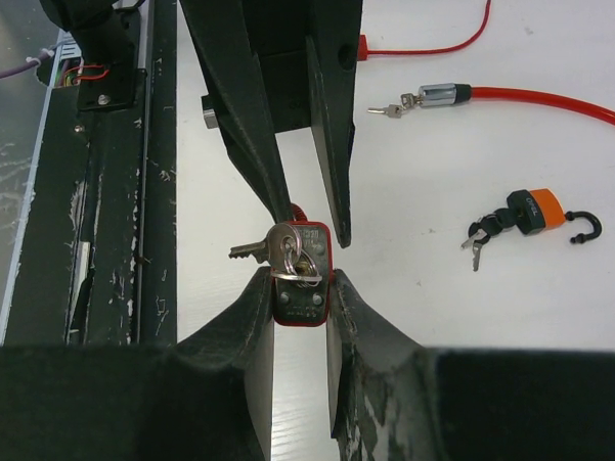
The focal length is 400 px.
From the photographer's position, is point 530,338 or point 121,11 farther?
point 121,11

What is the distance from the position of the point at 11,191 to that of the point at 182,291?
0.801ft

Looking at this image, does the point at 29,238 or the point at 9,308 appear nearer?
the point at 9,308

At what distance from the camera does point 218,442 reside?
62mm

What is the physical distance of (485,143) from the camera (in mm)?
469

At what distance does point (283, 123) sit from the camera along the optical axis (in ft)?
0.71

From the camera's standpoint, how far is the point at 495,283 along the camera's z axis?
391 millimetres

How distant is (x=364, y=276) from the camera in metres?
0.40

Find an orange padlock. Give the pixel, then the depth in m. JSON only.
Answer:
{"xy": [535, 210], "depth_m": 0.400}

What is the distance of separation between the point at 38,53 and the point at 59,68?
5.1cm

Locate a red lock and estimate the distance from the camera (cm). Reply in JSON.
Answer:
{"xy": [301, 287], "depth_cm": 12.0}

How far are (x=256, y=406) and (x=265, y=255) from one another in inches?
1.80

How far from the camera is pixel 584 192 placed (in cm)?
43.6

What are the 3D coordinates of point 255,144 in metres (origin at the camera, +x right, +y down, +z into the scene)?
(-0.022, -0.035, 0.165)

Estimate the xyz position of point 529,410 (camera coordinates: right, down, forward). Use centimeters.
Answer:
(1.7, 1.4, 3.1)

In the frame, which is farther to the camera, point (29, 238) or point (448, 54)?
point (448, 54)

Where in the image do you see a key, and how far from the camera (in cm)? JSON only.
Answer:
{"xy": [281, 247], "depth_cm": 12.3}

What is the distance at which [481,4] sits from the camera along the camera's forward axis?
0.58m

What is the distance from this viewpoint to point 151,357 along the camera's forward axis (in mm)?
40

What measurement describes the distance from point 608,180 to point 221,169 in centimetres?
43.4
